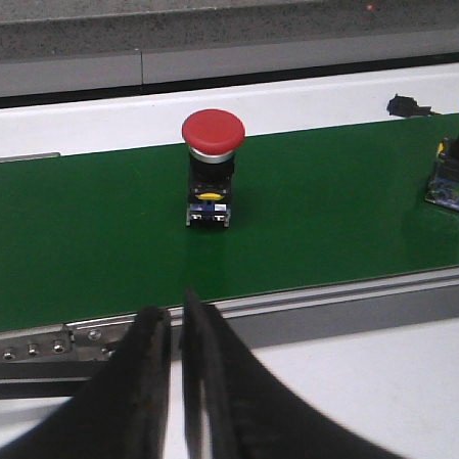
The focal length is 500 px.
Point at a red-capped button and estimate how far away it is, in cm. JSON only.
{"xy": [213, 132], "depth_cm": 30.1}
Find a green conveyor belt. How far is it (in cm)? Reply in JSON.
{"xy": [63, 239], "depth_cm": 34.1}
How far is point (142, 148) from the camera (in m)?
0.40
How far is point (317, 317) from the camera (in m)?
0.34
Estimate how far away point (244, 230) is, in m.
0.35
